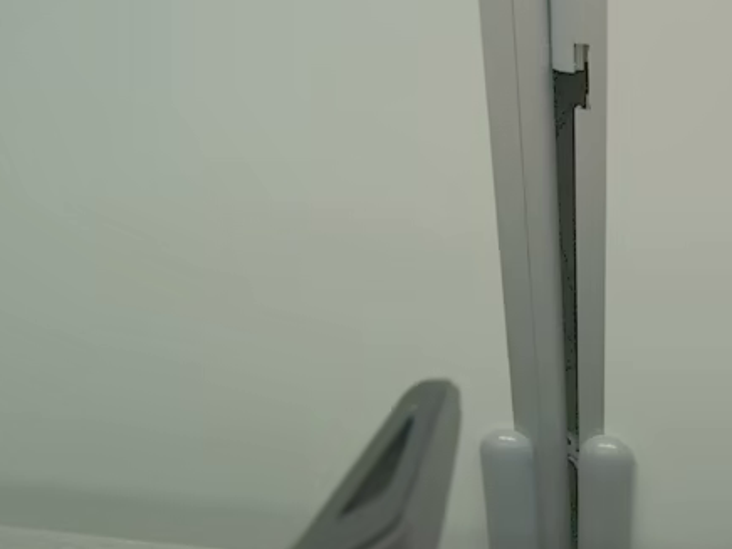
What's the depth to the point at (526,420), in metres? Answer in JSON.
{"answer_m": 0.544}

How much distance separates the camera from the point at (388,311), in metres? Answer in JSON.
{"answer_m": 0.545}

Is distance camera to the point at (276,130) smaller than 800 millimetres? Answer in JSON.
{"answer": true}

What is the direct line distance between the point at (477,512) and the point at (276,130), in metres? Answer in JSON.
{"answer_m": 0.293}

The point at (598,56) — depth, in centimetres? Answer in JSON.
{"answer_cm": 42.5}

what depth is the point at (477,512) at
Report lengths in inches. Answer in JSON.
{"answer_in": 23.3}

